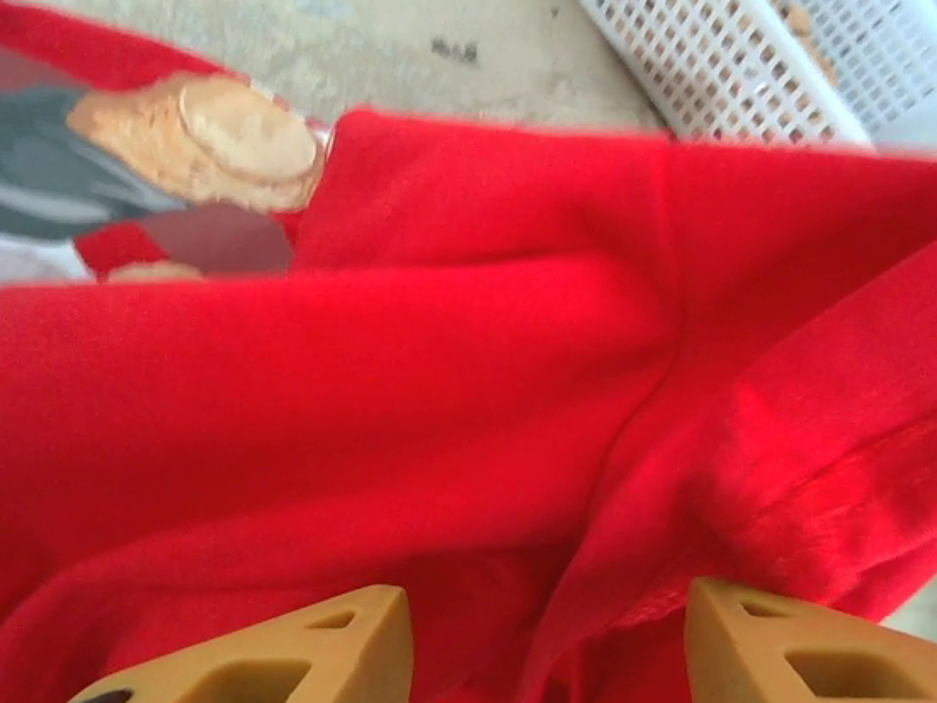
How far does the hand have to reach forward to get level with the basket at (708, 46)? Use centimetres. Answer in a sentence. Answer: Along where the gripper points, the separation between its tips and the basket at (708, 46) is 34.4 cm.
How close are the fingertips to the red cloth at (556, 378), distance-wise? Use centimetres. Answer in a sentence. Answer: The distance from the fingertips to the red cloth at (556, 378) is 3.4 cm.
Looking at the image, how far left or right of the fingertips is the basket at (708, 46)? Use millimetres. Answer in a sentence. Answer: Measured left/right from the fingertips, the basket at (708, 46) sits 93 mm to the right.
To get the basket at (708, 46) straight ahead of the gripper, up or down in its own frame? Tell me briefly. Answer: You'd move up.
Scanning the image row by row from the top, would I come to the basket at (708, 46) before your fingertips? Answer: Yes.
